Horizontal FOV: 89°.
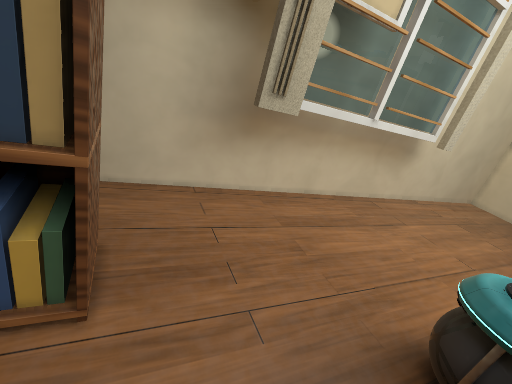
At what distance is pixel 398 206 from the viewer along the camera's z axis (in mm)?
2507

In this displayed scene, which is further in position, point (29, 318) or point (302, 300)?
point (302, 300)

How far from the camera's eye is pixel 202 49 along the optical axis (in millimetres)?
1373

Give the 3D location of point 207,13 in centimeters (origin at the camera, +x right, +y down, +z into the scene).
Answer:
(-24.2, -89.1, 130.8)

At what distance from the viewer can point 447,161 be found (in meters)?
2.757

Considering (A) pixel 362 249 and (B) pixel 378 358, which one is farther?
(A) pixel 362 249

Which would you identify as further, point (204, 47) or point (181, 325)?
point (204, 47)

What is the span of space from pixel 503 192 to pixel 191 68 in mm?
3797

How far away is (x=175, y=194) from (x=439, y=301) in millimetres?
1512

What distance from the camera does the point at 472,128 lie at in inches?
104.56

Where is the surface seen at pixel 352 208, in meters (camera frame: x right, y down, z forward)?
(0.787, 0.135, 2.136)

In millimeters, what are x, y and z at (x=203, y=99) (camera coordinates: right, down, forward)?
(-299, -527, 1493)

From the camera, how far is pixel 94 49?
554 mm

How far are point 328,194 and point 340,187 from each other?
0.127 m

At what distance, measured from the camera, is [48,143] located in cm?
54.4

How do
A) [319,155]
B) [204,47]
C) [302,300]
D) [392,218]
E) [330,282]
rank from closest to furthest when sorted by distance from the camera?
1. [302,300]
2. [330,282]
3. [204,47]
4. [319,155]
5. [392,218]

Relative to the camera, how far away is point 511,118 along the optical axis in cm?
285.4

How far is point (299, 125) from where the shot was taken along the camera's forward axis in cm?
182.8

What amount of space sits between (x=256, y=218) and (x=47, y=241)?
1.060 metres

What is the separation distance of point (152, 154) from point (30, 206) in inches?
33.03

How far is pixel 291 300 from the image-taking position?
1.041 meters

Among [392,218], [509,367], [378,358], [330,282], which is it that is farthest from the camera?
[392,218]

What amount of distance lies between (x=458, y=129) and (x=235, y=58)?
175.7cm
